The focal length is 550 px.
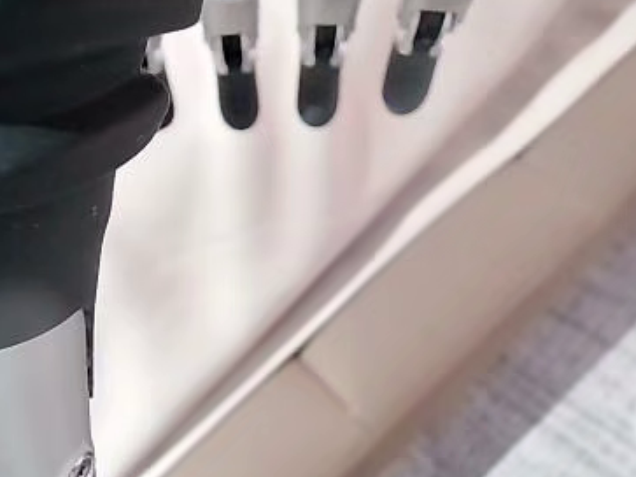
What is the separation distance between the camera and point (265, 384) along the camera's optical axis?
1.187 feet

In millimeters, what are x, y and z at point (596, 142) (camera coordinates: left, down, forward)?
(-185, -64, 408)

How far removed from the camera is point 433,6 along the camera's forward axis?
0.511 feet

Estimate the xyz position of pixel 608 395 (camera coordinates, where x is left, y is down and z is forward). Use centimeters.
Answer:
(-27.2, 15.0, 56.5)

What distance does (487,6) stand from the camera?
34.7 cm

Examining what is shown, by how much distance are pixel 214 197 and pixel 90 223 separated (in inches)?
9.43

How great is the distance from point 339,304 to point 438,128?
0.131m

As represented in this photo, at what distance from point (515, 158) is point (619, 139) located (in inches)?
2.71

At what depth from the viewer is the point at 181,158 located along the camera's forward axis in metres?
0.289

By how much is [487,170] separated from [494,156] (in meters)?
0.011

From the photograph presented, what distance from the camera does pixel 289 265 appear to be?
336mm

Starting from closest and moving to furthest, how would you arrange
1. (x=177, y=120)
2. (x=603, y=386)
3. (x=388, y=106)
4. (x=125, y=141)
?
(x=125, y=141) → (x=388, y=106) → (x=177, y=120) → (x=603, y=386)

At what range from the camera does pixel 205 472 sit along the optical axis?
0.343 meters

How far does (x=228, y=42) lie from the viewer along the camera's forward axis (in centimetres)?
14.8

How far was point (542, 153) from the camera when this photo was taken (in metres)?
0.404

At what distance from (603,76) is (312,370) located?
286 mm

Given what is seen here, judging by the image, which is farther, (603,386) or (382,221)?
(603,386)

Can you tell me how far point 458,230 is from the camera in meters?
0.388

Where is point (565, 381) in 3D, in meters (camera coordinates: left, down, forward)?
(-0.239, 0.141, 0.579)

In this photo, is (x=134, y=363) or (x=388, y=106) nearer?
(x=388, y=106)

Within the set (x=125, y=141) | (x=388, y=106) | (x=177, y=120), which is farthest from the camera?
(x=177, y=120)

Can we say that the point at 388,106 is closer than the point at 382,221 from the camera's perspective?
Yes

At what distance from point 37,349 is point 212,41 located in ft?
0.352
